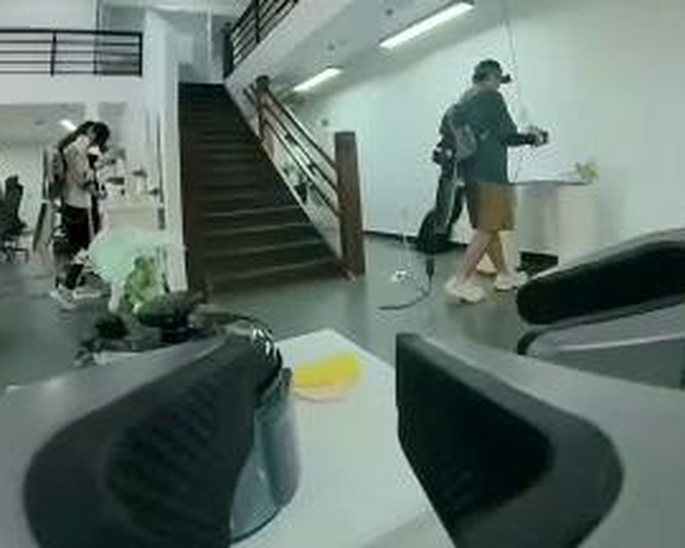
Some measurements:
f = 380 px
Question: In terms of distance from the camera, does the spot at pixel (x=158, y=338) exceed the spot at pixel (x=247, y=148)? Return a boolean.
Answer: False

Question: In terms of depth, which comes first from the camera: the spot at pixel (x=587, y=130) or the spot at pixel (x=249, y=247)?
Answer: The spot at pixel (x=587, y=130).

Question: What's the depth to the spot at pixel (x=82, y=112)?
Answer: Approx. 5.26 meters.

